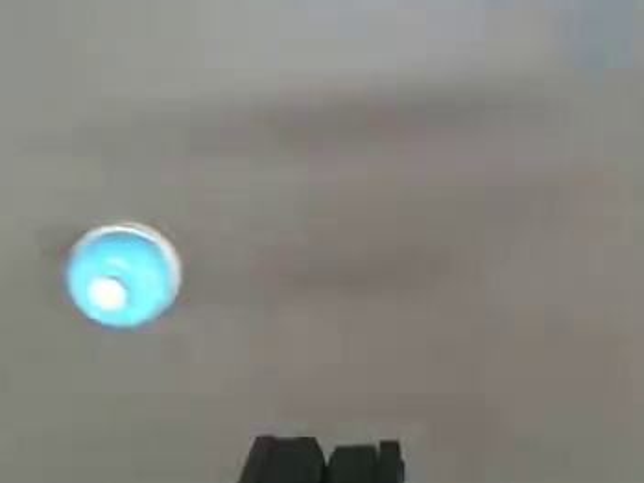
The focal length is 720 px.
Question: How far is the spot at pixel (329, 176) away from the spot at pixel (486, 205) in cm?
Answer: 10 centimetres

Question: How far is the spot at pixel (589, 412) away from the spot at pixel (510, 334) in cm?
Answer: 8 centimetres

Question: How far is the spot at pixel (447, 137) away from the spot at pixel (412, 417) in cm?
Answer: 19 centimetres

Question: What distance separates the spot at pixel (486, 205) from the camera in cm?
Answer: 43 centimetres

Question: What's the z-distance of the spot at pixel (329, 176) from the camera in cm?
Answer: 43 centimetres

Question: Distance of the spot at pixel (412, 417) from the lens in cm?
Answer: 48 centimetres

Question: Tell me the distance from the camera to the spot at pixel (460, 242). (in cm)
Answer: 44 centimetres

